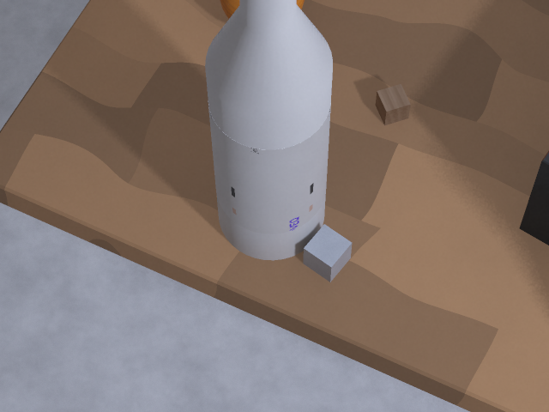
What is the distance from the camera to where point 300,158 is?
832 mm

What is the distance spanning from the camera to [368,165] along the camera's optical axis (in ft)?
3.221

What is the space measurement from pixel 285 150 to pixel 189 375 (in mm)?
1049

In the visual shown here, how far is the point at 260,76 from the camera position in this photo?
765mm

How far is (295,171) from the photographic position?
84.3 cm

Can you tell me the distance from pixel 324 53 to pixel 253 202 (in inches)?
5.12

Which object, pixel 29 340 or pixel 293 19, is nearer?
pixel 293 19

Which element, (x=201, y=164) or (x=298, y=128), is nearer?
(x=298, y=128)

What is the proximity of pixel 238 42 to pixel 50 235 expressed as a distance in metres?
1.214

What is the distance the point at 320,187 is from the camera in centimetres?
89.3

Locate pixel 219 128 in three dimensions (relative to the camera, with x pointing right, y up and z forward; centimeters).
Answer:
(-3.4, 4.7, 82.1)

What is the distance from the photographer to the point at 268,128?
79.2 centimetres

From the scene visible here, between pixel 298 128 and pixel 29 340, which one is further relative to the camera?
pixel 29 340

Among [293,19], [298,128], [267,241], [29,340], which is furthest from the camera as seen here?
[29,340]

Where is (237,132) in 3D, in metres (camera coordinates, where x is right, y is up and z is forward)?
(-0.022, 0.044, 0.806)

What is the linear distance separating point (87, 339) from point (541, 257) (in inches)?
40.14

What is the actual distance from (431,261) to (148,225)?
20.1 centimetres

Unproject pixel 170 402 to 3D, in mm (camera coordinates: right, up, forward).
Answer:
(-140, -263, 1806)

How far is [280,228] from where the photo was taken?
0.904 metres

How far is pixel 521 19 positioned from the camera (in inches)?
41.09

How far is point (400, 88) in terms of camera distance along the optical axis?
0.991 meters

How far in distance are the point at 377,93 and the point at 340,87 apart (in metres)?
0.035

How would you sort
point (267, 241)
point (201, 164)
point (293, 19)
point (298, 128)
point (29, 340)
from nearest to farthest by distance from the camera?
point (293, 19) → point (298, 128) → point (267, 241) → point (201, 164) → point (29, 340)
